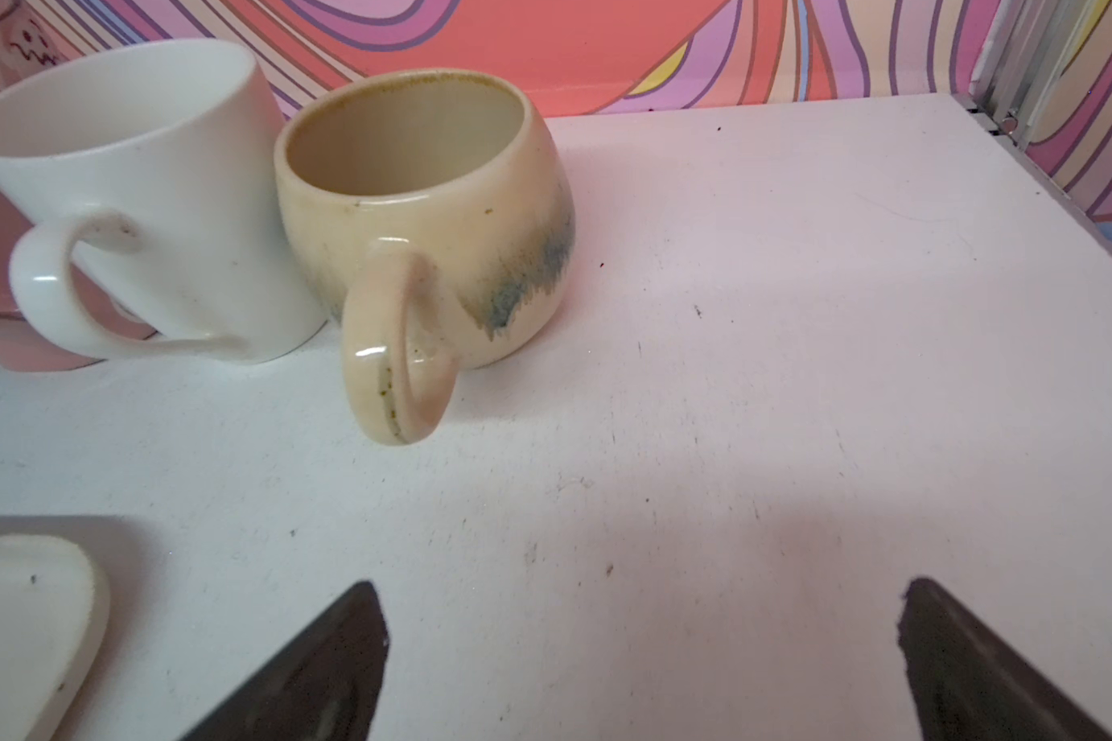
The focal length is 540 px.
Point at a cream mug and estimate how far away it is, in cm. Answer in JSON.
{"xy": [426, 200], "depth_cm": 15.7}
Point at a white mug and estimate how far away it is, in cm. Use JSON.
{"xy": [125, 147], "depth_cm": 15.2}
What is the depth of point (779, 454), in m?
0.193
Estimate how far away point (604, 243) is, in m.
0.277
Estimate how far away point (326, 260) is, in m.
0.165
